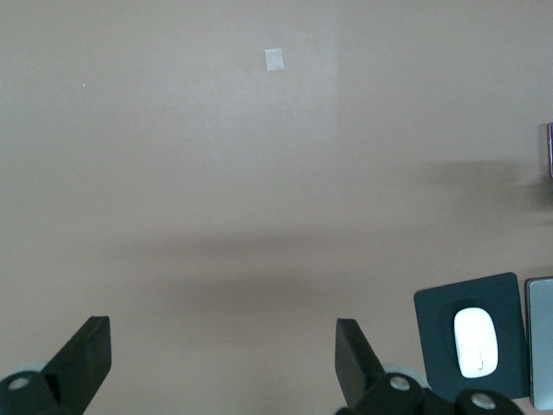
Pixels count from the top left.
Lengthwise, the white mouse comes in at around 108 mm.
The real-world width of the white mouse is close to 58 mm.
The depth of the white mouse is 569 mm.
